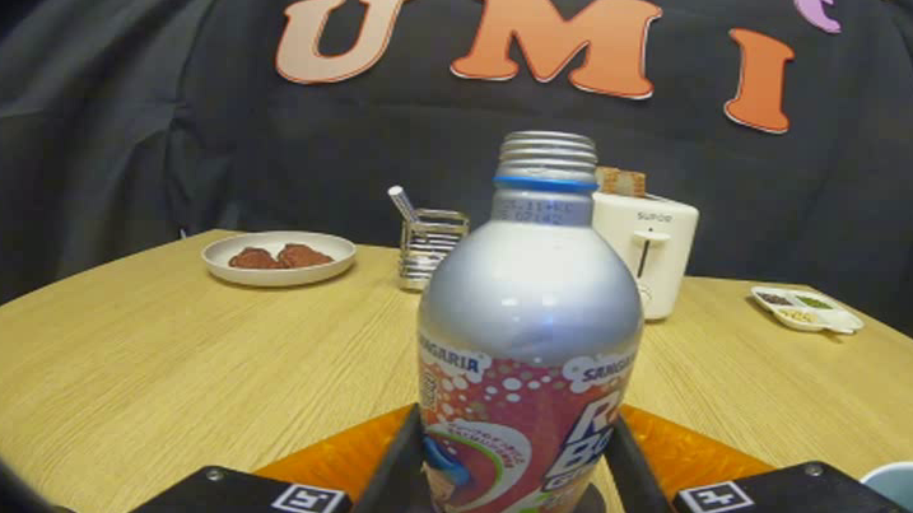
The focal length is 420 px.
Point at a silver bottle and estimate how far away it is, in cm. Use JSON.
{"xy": [527, 309], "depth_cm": 9.5}
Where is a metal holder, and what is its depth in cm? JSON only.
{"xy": [432, 236], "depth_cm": 45.9}
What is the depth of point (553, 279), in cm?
9.8
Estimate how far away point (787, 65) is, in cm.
56.2
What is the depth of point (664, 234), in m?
0.39
